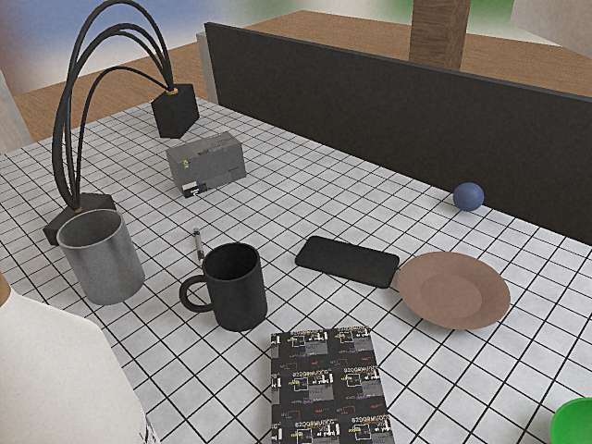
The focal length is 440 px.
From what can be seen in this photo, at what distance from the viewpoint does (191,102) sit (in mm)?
1081

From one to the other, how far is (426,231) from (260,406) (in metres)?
0.39

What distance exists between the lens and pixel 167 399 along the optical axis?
0.50 meters

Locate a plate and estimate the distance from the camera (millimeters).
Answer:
(453, 290), 596 millimeters

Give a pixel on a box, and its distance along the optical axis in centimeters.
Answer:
[206, 164], 81.7 centimeters

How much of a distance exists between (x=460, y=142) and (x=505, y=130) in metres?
0.10

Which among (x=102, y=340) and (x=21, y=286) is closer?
(x=102, y=340)

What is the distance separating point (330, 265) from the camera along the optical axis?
645 millimetres

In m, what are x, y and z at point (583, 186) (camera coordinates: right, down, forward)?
(0.496, -0.062, 0.752)

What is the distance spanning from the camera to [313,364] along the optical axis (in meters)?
0.50

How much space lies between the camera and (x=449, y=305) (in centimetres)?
57.6

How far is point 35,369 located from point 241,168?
65.8cm

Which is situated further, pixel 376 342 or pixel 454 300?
pixel 454 300

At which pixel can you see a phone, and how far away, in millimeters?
(348, 261), 651 millimeters

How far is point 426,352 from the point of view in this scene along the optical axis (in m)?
0.53

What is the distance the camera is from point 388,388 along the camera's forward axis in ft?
1.61

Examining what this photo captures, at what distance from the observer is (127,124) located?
1131 millimetres

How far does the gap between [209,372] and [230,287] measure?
10.7cm

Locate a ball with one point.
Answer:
(468, 197)

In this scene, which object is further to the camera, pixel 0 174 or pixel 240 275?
pixel 0 174

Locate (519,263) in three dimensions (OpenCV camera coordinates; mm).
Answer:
(326, 60, 635)
